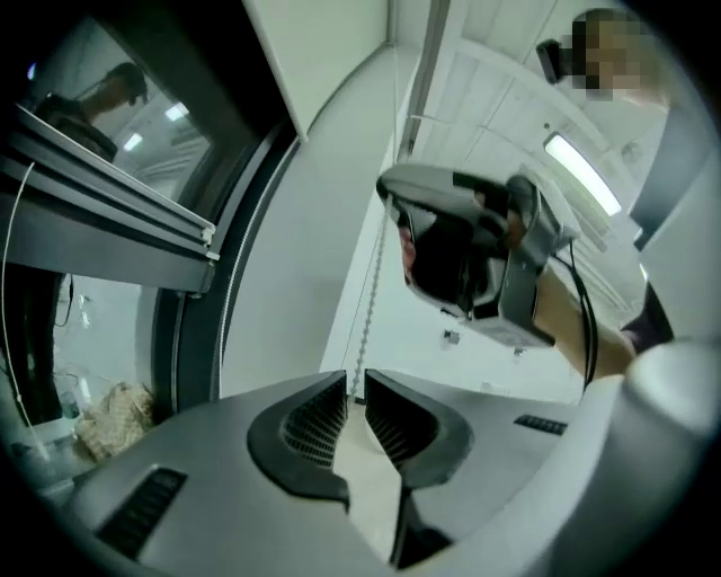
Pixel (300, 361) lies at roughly 0.31 meters from the camera.
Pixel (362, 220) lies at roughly 0.33 meters from the camera.
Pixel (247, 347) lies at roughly 0.32 meters from the camera.
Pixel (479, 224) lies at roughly 0.11 meters from the camera.
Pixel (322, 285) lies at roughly 0.33 meters from the camera.
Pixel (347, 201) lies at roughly 0.34 meters from the camera.
